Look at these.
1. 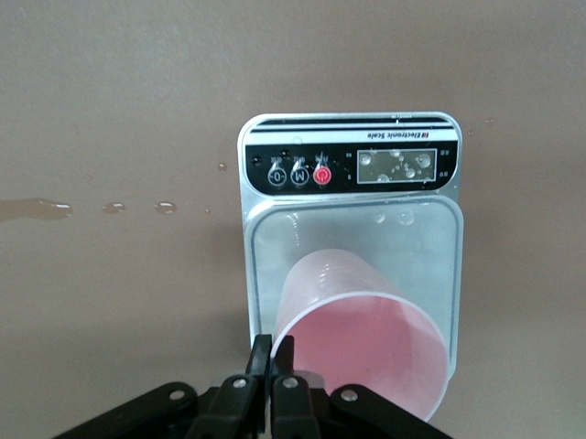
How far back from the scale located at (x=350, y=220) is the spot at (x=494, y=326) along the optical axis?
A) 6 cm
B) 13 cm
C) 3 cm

A

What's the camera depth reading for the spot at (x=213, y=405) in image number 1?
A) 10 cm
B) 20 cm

A

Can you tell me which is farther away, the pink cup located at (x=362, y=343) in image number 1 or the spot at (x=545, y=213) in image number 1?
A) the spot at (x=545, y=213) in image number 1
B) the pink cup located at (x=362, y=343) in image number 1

A

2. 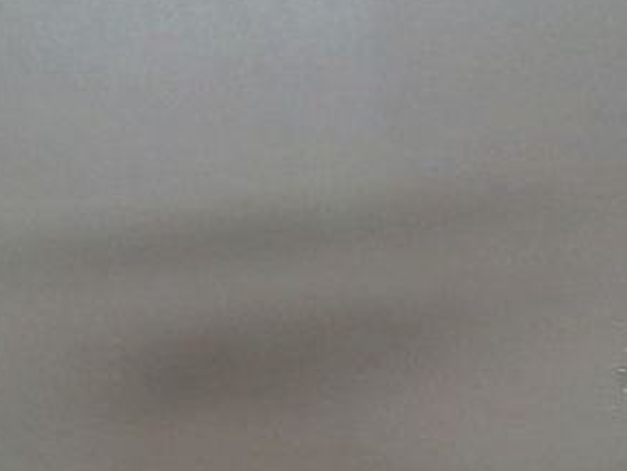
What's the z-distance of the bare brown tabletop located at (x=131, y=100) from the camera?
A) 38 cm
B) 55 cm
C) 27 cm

B

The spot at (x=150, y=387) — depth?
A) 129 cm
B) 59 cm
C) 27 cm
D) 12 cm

B

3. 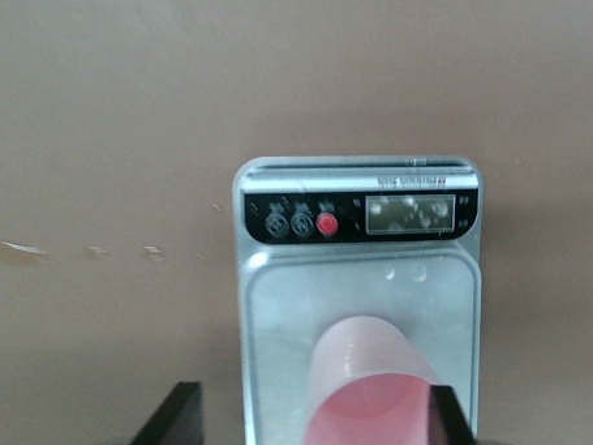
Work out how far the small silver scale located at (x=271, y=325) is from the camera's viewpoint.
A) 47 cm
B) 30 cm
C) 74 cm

B

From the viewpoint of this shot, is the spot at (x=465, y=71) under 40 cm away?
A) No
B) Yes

B

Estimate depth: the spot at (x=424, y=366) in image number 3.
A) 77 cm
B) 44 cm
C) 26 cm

C

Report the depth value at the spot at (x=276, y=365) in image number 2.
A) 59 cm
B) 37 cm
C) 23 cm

A

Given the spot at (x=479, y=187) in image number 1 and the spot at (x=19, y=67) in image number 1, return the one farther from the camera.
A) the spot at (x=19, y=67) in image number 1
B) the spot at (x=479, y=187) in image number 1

B

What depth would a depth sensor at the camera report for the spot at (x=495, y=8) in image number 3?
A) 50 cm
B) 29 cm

B

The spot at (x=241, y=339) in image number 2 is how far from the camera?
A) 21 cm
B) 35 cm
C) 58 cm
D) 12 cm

C

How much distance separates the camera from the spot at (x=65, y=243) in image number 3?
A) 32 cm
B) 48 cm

A

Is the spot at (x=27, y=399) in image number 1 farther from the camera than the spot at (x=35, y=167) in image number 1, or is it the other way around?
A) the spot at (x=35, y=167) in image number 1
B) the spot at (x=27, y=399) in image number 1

B

